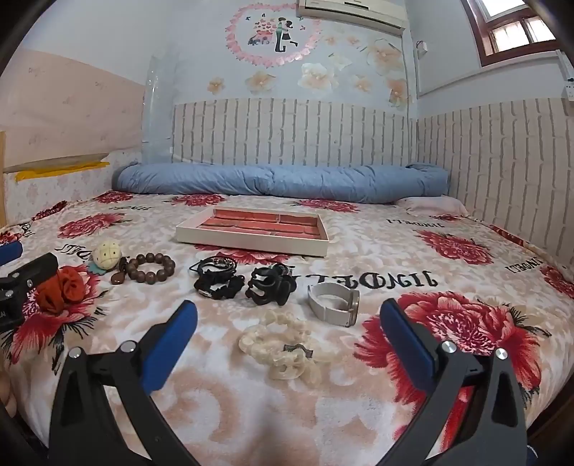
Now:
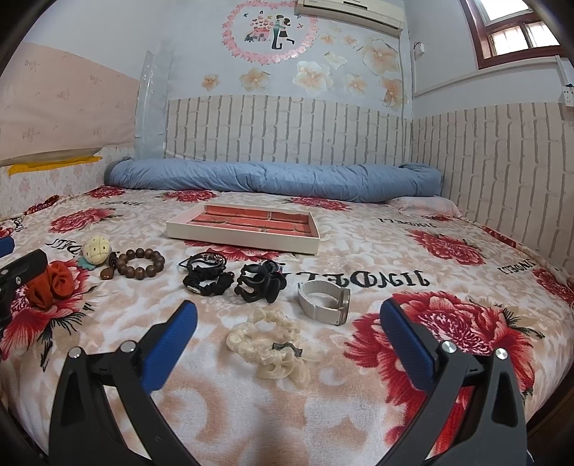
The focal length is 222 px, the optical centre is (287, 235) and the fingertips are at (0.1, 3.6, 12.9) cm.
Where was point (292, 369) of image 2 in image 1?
[303, 370]
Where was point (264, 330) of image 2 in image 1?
[276, 332]
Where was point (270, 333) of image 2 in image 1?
[281, 335]
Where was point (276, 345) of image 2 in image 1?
[287, 346]
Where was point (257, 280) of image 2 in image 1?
[267, 283]
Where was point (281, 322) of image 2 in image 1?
[292, 324]
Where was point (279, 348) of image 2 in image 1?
[291, 350]
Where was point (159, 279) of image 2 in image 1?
[170, 283]
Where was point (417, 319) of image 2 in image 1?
[425, 320]
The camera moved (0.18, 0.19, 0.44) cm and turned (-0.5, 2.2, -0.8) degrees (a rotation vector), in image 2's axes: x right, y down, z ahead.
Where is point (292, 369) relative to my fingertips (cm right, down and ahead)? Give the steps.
Same point in image 1: (303, 370)
Lens distortion: too large to triangulate
Depth: about 15.1 cm
Right of the camera: about 0.4 cm
Down from the camera: about 10.6 cm
Offset = (right, down, depth) - fingertips = (0.4, 10.6, 15.1) - (0.1, 3.6, 12.9) = (0.3, 7.0, 2.2) cm
Is that point where the fingertips would close? no
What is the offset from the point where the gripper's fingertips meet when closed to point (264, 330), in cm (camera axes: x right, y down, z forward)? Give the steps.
Same point in image 1: (276, 332)
Lens distortion: small
Corrected for the turn = (276, 332) rotated by (0.5, -2.2, 0.8) degrees = (266, 330)
Parallax in x = 266 - 264 = 2 px, too small to triangulate
Depth: about 19.1 cm
Right of the camera: about -2.1 cm
Down from the camera: about 8.9 cm
Offset = (right, down, depth) - fingertips = (-2.1, 8.9, 19.1) - (0.1, 3.6, 12.9) = (-2.2, 5.3, 6.2) cm
Is that point where the fingertips would close? no
